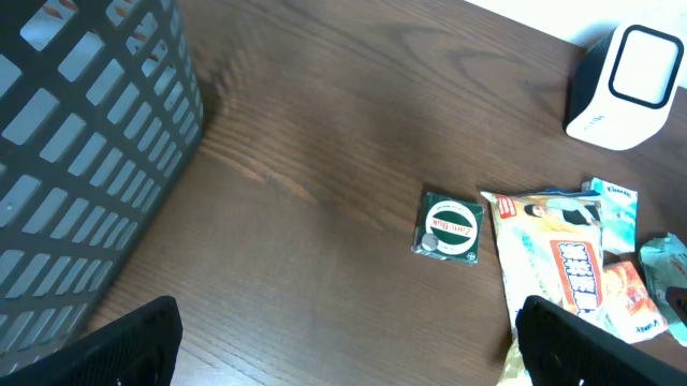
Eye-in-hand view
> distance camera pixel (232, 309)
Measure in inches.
Looks like 13.2 in.
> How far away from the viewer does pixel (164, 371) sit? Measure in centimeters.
Its depth is about 9.1 cm.
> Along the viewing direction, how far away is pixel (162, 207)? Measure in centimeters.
35.3 cm, roughly.
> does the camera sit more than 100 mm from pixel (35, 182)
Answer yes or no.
Yes
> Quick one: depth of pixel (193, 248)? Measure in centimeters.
Approximately 34.7 cm.
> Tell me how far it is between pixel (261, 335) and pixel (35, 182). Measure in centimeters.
Best guess: 22.5 cm.
